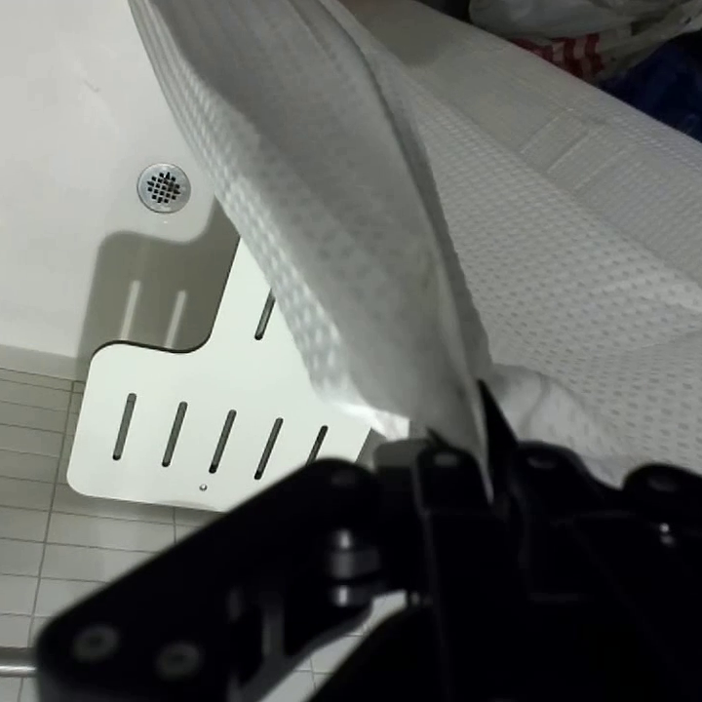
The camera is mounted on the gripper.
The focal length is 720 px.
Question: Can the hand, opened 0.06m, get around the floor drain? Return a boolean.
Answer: false

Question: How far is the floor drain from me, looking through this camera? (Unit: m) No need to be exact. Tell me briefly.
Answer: The floor drain appears at a camera distance of 1.5m.

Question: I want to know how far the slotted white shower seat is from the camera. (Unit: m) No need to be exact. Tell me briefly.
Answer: The distance between the lens and the slotted white shower seat is 1.3m.

